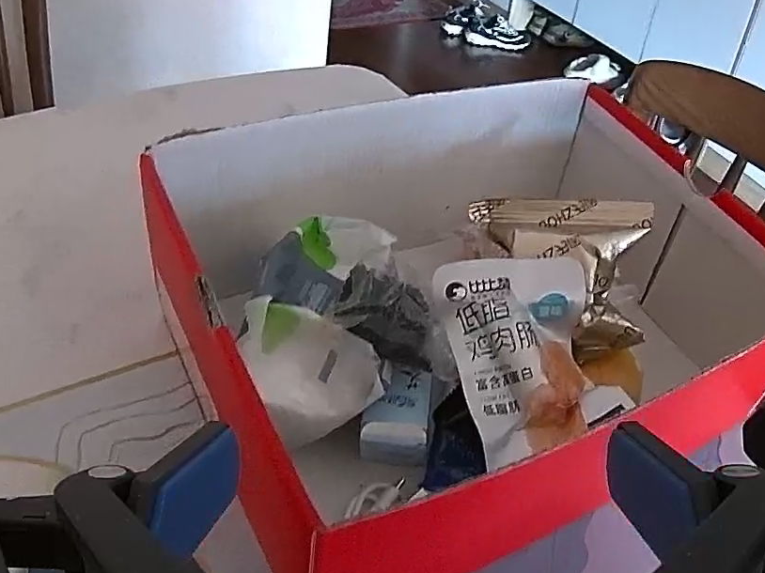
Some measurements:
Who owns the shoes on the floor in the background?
Unknown
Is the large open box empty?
No, it has several packets inside.
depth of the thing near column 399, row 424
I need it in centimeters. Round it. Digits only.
31
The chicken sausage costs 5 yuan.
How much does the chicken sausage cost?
It costs 5 yuan.
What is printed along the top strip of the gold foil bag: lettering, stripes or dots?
Lettering
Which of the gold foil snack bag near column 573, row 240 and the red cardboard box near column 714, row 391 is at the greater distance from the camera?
gold foil snack bag
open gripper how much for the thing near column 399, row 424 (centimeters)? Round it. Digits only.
3
